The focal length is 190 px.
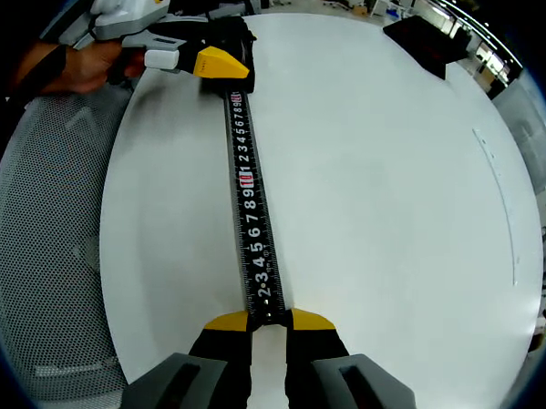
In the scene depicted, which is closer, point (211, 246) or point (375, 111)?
point (211, 246)

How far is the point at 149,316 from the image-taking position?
0.378 ft

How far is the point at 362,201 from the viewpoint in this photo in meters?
0.14

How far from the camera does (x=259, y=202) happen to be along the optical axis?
0.408ft

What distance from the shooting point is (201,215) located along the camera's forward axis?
0.14 m

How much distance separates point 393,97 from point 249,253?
0.839ft

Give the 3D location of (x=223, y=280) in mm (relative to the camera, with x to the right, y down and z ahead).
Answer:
(-35, 54, 127)

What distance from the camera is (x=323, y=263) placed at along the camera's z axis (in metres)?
0.13

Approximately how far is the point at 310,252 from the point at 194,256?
0.281 ft

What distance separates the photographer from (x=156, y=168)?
0.16m

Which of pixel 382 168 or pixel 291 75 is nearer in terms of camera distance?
pixel 382 168

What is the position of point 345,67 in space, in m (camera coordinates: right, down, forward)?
(0.101, -0.194, 0.208)

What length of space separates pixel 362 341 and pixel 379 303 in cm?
3.3

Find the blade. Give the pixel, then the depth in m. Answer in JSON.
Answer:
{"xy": [252, 219], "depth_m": 0.119}

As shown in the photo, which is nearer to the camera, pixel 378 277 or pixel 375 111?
pixel 378 277

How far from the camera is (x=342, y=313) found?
11.7cm

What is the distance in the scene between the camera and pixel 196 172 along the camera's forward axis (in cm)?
15.5

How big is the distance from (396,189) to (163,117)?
25.7cm
